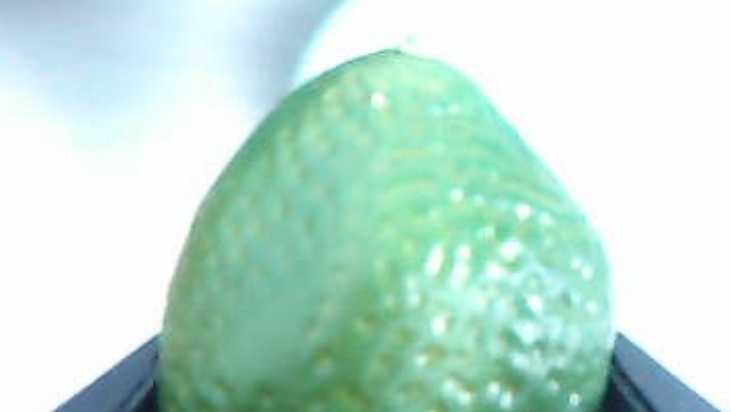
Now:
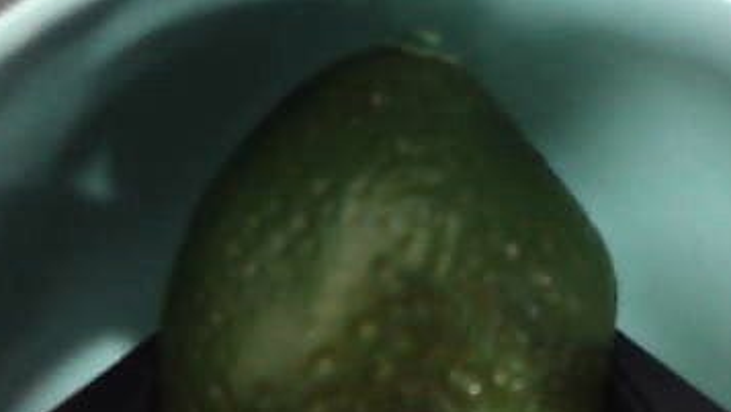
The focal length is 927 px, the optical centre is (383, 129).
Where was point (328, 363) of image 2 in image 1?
moved
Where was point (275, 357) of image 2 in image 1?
moved
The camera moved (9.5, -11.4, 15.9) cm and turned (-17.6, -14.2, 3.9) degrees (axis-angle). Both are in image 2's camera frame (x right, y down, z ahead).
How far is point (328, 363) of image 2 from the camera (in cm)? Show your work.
In image 1: it moved, so can't triangulate
Depth ≈ 8.6 cm
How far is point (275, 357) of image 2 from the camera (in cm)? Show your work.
In image 1: it moved, so can't triangulate
Depth ≈ 8.7 cm
